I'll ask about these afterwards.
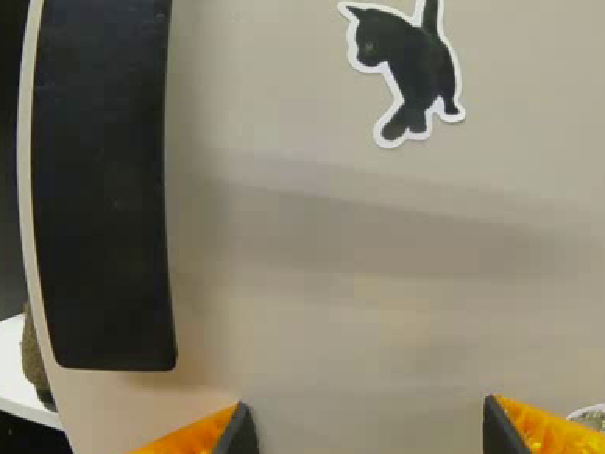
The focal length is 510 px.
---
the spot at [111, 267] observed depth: 0.125 meters.
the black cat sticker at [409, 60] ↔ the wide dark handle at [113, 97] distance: 0.082 meters.
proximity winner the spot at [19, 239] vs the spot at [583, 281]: The spot at [583, 281].
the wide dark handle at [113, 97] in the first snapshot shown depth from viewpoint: 0.117 meters.
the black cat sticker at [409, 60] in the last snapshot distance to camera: 0.132 meters.
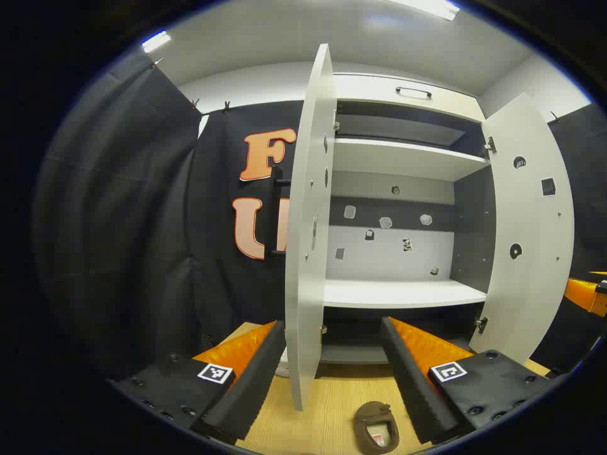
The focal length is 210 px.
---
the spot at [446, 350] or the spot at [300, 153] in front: The spot at [446, 350].
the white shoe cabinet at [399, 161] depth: 0.566 meters.
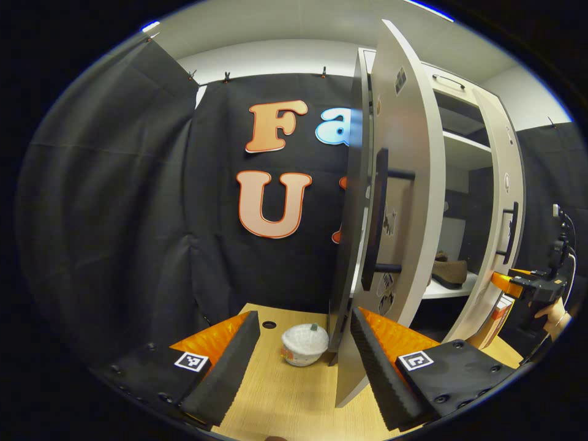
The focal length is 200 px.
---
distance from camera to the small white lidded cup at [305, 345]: 0.428 meters.
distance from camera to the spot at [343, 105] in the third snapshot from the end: 0.135 meters.
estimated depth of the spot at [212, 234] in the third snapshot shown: 0.929 meters.
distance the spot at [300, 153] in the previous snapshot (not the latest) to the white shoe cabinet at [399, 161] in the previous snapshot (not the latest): 0.484 meters.
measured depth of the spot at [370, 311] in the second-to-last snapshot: 0.679 meters.
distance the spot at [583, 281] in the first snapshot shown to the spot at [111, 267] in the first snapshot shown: 0.142 meters.
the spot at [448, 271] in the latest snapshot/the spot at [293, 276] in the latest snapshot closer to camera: The spot at [448, 271] in the latest snapshot.
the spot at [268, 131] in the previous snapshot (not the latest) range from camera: 1.030 meters.
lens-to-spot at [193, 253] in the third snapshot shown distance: 0.853 meters.
